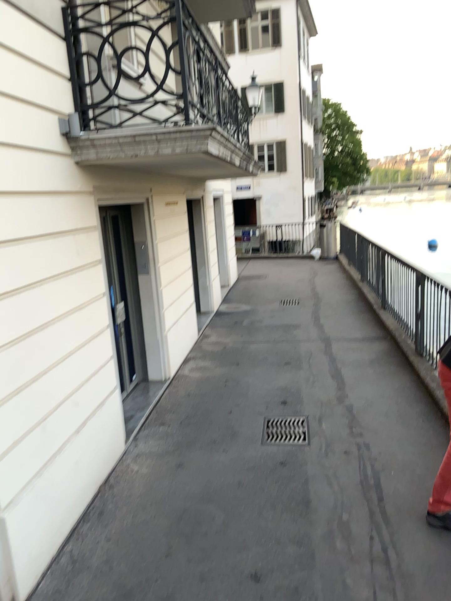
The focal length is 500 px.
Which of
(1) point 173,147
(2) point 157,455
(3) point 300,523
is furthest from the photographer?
(2) point 157,455

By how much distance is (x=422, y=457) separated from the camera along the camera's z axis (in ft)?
12.9

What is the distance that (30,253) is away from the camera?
2.99m

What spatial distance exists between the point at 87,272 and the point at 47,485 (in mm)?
1565

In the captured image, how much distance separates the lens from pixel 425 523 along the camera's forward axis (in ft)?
10.3

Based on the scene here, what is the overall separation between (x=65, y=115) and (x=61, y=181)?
1.67 ft

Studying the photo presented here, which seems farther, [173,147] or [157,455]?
[157,455]

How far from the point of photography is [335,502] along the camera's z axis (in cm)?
344

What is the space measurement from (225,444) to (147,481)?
2.63 feet

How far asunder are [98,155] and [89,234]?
64 cm

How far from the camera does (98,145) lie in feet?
11.8

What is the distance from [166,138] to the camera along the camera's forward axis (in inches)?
144

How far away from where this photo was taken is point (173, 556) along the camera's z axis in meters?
3.02

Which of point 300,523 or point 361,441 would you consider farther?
point 361,441

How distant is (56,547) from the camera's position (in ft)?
10.2

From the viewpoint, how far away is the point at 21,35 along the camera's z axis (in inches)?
119

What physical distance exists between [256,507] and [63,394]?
1522mm

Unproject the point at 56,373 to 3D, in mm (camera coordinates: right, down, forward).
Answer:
(-1112, 488, 3275)

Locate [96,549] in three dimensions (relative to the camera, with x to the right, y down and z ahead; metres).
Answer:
(-0.81, 1.56, 3.12)

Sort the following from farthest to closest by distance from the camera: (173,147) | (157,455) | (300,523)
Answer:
(157,455) > (173,147) > (300,523)

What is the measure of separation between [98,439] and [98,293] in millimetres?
1147

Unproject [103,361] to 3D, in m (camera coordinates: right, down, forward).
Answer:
(-1.00, 0.51, 4.08)
